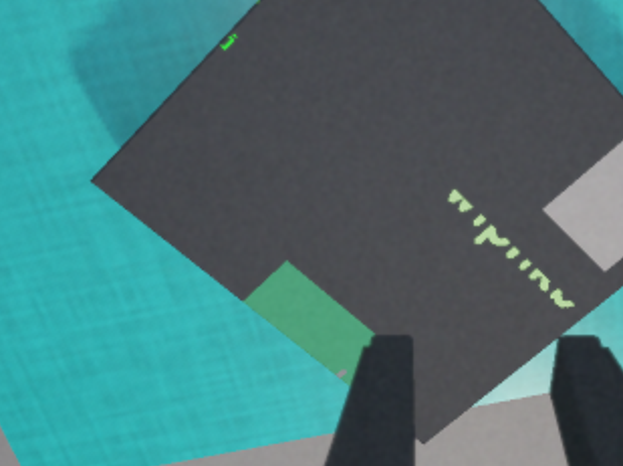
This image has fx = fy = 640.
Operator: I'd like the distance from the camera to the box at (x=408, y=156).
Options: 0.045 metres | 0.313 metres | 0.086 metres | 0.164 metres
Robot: 0.164 metres
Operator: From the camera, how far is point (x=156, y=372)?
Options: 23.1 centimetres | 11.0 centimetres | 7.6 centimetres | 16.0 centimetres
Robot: 23.1 centimetres
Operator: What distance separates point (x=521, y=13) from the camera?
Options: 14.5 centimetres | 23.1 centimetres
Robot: 14.5 centimetres
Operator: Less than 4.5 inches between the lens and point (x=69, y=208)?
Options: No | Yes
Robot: No
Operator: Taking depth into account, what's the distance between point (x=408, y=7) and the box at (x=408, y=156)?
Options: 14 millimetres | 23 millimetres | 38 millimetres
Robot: 38 millimetres
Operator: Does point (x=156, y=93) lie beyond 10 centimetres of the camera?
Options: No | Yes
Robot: Yes
